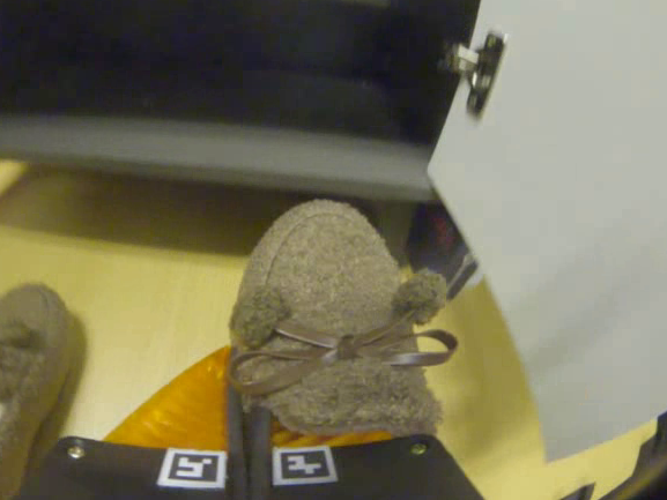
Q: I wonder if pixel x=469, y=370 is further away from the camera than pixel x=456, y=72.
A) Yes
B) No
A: A)
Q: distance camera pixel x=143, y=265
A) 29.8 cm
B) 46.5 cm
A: A)
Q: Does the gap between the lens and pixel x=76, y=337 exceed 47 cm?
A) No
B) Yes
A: A)
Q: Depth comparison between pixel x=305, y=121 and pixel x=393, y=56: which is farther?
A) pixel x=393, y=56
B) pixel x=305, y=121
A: A)
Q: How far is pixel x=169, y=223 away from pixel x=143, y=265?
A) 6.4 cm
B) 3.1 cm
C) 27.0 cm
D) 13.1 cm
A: A)
